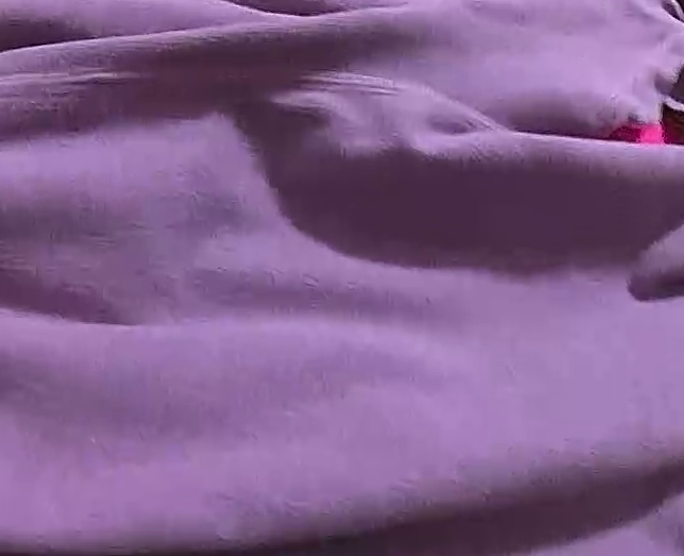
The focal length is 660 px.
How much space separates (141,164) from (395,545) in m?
0.10

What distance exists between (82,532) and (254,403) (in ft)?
0.14

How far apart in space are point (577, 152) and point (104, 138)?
0.12 metres

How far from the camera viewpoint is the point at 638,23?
25.5 cm

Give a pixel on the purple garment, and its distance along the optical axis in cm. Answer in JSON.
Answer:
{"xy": [194, 299], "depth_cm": 14.3}

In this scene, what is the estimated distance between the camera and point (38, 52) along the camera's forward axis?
13.8 cm

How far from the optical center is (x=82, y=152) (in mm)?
139

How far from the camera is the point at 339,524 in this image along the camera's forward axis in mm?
124

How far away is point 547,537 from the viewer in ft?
0.49

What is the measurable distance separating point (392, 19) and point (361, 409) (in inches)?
4.17

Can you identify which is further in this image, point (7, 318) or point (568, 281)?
point (568, 281)

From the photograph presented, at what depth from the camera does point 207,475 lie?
120mm

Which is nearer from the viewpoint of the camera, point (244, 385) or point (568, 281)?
point (244, 385)

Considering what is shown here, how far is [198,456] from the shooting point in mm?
121

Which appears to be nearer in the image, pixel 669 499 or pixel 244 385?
pixel 244 385

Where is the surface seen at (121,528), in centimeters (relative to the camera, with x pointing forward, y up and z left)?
(10.8, -4.4, 4.1)

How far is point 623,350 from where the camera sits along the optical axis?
17.1cm

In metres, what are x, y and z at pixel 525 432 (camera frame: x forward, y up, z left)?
(0.145, -0.035, -0.043)
